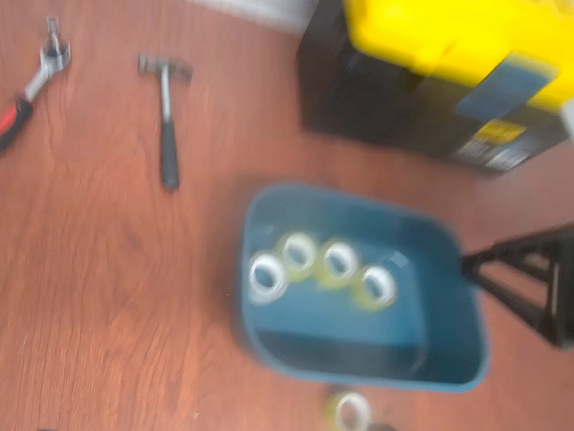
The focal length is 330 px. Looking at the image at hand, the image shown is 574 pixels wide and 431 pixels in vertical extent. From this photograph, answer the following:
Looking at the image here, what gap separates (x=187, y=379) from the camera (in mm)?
268

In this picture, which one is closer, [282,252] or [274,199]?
[274,199]

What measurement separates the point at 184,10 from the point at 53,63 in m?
0.20

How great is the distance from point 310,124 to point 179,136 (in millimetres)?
172

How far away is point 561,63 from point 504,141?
11.3 cm

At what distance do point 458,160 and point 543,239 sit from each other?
0.984ft

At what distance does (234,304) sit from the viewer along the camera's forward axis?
1.035 feet

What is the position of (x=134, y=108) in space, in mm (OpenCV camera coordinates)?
(-177, -116, 361)

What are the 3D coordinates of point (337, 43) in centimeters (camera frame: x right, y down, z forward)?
(4.6, -16.3, 37.5)

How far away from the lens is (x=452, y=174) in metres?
0.55

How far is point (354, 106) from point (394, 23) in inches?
4.00

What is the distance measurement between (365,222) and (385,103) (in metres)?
0.14

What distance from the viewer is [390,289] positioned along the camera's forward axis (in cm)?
38.3

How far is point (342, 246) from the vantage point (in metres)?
0.38

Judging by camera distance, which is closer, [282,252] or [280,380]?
[280,380]

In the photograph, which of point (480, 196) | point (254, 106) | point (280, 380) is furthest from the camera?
point (480, 196)

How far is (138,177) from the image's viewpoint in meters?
0.33

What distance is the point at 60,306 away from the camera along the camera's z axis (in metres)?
0.24

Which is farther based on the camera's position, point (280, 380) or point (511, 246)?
point (280, 380)

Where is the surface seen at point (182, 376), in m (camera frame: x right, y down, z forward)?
(-0.093, 0.134, 0.267)

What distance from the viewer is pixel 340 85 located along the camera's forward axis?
389 millimetres

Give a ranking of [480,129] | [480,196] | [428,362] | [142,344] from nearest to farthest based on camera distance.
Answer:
[142,344], [428,362], [480,129], [480,196]

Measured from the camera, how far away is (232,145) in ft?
1.31
